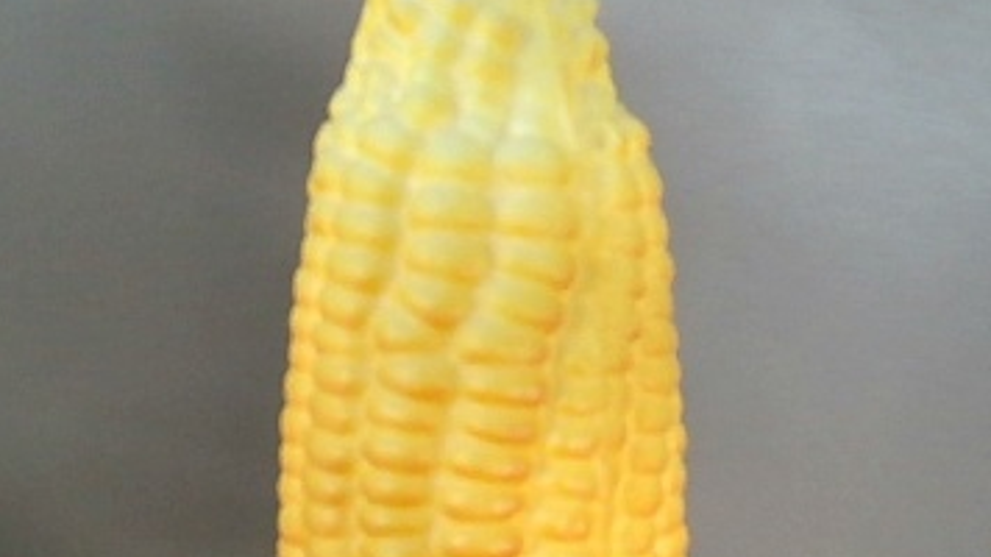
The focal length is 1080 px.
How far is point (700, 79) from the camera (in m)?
0.30
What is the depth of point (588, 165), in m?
0.11
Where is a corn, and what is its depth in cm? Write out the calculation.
Pixel: (485, 438)
Edge pixels: (285, 410), (680, 410)
Span in pixels = 680 - 285 = 395 px
True span ~ 4.4 cm
Distance = focal length * true span / span in pixels = 1080 * 4.4 / 395 = 12.0 cm
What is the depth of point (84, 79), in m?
0.31
